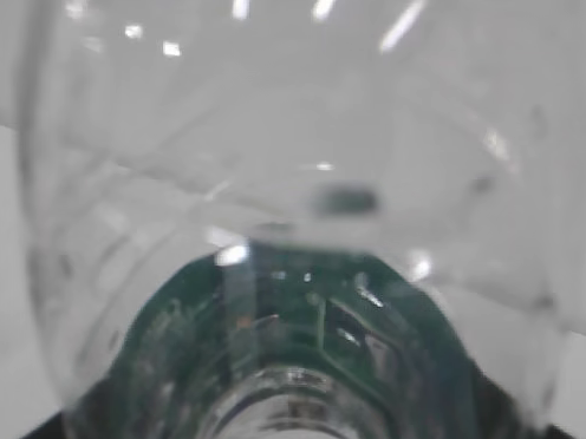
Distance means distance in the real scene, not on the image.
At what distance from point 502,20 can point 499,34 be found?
0.010 m

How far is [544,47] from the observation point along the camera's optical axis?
40.9 cm

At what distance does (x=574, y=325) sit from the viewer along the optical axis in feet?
1.732

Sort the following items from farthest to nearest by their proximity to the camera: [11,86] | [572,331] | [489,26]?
[11,86] > [572,331] > [489,26]

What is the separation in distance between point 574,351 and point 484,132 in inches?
8.21

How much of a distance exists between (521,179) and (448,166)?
0.058 m

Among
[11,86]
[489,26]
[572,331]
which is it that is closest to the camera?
[489,26]

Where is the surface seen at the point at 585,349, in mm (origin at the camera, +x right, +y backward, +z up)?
(252, -505, -112)

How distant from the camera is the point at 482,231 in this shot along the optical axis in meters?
0.480

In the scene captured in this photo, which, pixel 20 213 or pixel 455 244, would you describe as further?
pixel 20 213

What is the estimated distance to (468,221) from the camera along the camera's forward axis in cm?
47.9

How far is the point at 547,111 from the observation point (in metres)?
0.432

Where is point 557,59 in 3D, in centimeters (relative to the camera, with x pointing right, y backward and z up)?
(18.5, -40.9, 11.2)

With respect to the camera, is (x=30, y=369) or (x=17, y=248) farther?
(x=17, y=248)

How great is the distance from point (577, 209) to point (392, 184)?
145 millimetres

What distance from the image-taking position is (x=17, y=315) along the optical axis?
1.717 feet

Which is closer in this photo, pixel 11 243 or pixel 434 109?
pixel 434 109

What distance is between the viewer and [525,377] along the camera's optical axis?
47.6 cm

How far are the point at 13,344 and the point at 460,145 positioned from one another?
0.408 meters

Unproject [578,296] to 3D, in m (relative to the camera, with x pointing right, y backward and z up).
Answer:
(0.248, -0.509, -0.067)

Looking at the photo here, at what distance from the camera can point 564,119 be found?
1.411 feet

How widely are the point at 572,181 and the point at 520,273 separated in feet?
0.286

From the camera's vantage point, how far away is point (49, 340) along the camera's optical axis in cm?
49.4
